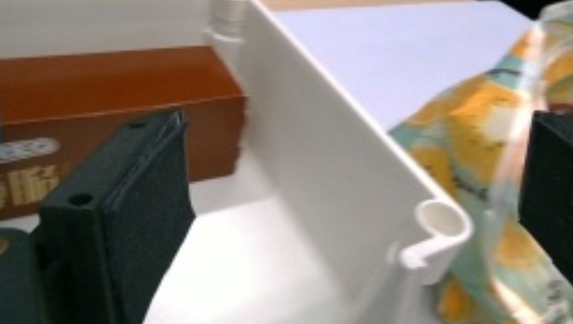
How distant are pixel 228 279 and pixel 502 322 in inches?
4.67

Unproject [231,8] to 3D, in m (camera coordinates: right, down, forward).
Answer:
(-0.029, -0.083, 0.269)

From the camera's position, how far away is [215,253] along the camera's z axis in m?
0.237

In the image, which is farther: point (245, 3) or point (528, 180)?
point (245, 3)

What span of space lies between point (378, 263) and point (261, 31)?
5.30 inches

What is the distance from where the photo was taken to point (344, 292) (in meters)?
0.229

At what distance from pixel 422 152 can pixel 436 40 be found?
0.296 metres

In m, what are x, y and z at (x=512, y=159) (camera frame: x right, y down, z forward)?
(0.083, -0.001, 0.178)

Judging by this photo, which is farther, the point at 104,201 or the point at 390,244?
the point at 390,244

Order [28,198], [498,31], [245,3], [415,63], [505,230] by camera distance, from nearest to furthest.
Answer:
[505,230]
[28,198]
[245,3]
[415,63]
[498,31]

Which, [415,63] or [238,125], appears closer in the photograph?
[238,125]

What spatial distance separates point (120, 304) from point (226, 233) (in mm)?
170

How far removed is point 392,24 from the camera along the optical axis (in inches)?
18.62

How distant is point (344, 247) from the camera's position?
0.224 metres

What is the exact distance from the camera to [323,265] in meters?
0.239

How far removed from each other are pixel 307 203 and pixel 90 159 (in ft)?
0.546

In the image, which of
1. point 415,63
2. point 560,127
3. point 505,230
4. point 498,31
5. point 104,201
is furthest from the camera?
point 498,31

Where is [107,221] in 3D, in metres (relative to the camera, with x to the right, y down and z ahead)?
(-0.025, 0.008, 0.073)

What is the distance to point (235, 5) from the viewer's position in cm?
26.8

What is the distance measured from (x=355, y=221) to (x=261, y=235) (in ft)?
0.184

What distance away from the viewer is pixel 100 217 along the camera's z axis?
2.84 inches

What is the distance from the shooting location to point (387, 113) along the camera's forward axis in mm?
356

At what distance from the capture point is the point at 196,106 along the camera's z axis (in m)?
0.235
